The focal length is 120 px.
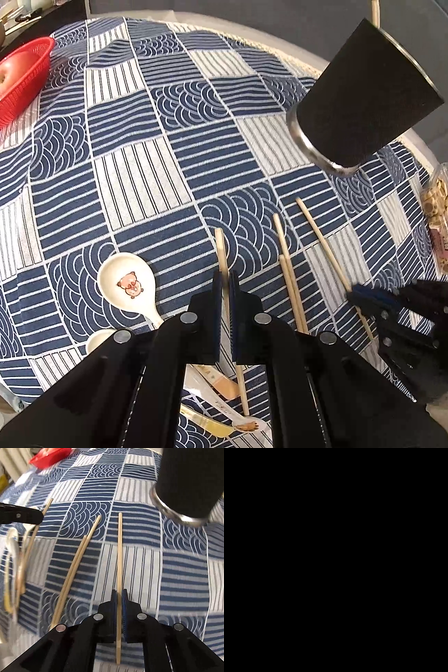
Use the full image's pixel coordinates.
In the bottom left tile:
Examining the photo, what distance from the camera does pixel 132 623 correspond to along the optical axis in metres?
0.075

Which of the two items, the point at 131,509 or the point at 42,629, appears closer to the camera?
the point at 42,629

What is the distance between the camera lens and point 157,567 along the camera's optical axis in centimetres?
13.5

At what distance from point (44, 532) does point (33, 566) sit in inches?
2.27

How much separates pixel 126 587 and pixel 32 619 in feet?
0.473

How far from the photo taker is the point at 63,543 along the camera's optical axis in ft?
0.532

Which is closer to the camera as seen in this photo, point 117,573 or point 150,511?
point 117,573

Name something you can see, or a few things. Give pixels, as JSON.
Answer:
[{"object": "black utensil cup", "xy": [195, 472]}]

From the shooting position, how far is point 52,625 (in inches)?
4.89

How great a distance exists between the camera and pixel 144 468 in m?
0.209

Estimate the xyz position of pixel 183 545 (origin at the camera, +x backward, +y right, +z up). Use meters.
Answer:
(-0.140, 0.096, 0.020)

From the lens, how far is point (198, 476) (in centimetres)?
8.0

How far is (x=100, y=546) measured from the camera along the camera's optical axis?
0.153m

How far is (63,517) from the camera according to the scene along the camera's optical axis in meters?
0.180

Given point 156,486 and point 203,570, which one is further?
point 156,486

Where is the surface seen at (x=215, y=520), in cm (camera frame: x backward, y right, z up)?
(-14.7, 18.4, 7.3)

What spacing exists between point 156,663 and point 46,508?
0.246m

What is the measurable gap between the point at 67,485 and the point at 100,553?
0.184 m
